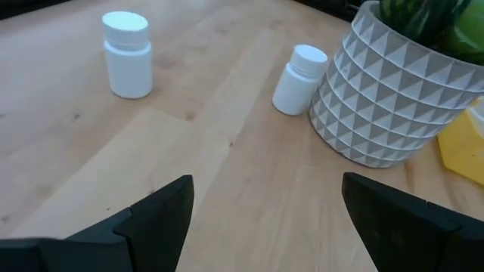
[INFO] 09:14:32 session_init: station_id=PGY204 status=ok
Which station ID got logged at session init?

The logged station ID is PGY204.

Right or left: which way to slide the gripper toward the standing bottle near (127,55)?

left

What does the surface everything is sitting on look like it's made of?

It looks like light-coloured wood.

Robot, how far forward along the tool axis is the standing bottle near (127,55) from your fingertips, in centimeters?

12.4 cm

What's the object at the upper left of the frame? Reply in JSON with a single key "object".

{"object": "small white bottle with a white cap"}

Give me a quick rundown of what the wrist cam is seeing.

Two small white capped bottles stand on a light wooden surface, one toward the upper left and one near the middle next to a textured pot holding something green. Part of a yellow object shows at the right edge. The dark gripper fingers are visible along the bottom, with nothing between them.

